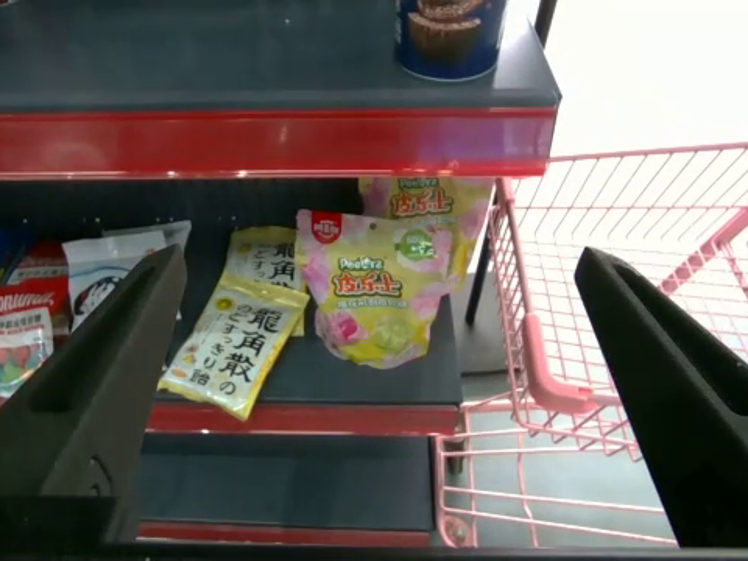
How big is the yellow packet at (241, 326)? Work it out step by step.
Real size ≈ 18.2 cm
Edge pixels: (202, 401), (264, 284)
Size in the image = √((264 - 202)² + (401 - 284)²) = 132 px
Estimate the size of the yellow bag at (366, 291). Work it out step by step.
Real size ≈ 15.2 cm
Edge pixels: (309, 285), (440, 300)
Size in the image = √((440 - 309)² + (300 - 285)²) = 132 px
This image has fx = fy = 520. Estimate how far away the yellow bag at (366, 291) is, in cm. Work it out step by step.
Distance from the camera = focal length · real size / size in the image = 520 · 15.2 / 132 = 59.9 cm
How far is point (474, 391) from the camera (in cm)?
113.6
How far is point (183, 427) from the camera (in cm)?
63.9
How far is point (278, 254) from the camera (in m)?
0.757
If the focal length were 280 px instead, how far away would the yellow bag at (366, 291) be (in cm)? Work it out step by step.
Distance from the camera = focal length · real size / size in the image = 280 · 15.2 / 132 = 32.2 cm
